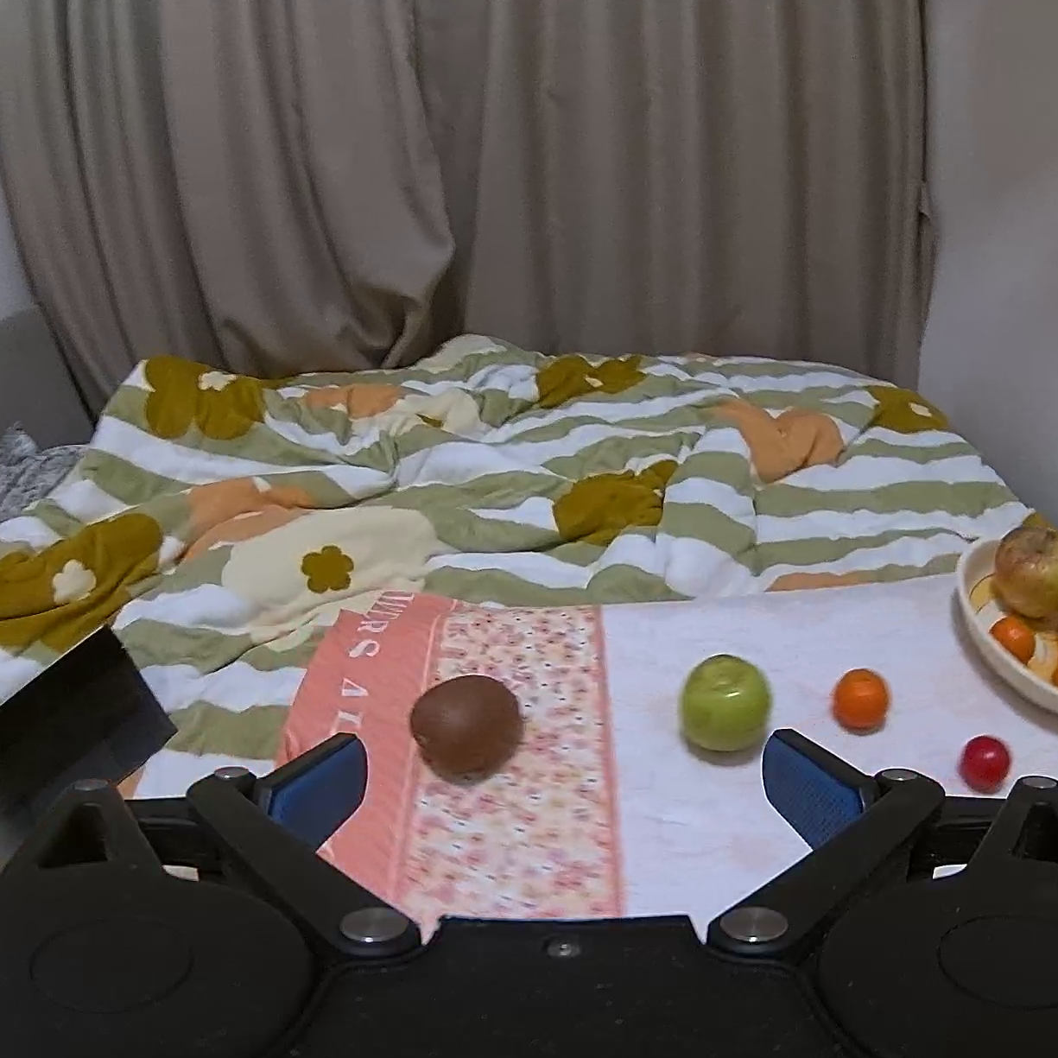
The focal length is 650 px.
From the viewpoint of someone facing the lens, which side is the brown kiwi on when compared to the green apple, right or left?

Right

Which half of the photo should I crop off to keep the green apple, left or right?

Left

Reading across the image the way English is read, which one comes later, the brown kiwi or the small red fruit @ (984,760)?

The small red fruit

